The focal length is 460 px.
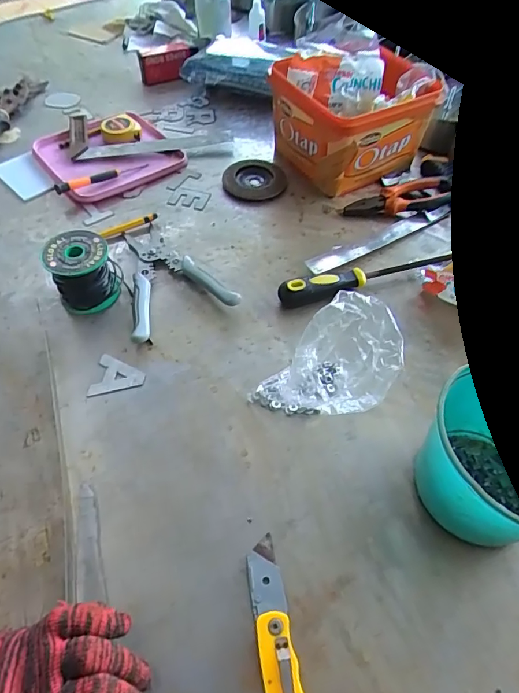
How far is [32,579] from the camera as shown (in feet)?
1.218

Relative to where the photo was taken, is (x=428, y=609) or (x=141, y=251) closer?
(x=428, y=609)

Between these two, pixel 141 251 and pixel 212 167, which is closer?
pixel 141 251

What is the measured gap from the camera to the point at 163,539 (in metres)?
0.389

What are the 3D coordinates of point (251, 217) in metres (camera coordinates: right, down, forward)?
(-0.012, -0.182, 0.646)

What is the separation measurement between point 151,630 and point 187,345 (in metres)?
0.272

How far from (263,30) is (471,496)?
44.02 inches

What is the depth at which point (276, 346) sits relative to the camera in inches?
20.25

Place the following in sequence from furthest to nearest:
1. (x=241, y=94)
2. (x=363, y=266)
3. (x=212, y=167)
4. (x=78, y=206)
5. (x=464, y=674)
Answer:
(x=241, y=94) > (x=212, y=167) > (x=78, y=206) > (x=363, y=266) > (x=464, y=674)

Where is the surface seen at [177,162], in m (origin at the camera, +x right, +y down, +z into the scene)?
(-0.129, -0.289, 0.720)

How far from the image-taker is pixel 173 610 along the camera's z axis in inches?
14.17

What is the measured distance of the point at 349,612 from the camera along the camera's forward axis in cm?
36.0

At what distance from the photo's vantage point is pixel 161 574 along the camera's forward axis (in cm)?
37.4

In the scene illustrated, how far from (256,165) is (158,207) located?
0.174 metres

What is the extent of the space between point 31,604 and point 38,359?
0.239 m

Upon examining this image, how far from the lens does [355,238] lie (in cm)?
62.8

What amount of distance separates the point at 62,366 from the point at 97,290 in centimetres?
9.6

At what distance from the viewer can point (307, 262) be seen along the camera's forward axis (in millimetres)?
576

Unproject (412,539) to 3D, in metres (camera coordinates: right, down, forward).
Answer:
(0.133, 0.167, 0.395)

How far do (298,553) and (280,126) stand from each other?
59.4 centimetres

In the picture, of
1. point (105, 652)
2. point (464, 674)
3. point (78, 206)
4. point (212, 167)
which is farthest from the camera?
point (212, 167)

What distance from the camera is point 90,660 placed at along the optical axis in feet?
0.960

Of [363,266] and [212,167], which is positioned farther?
[212,167]
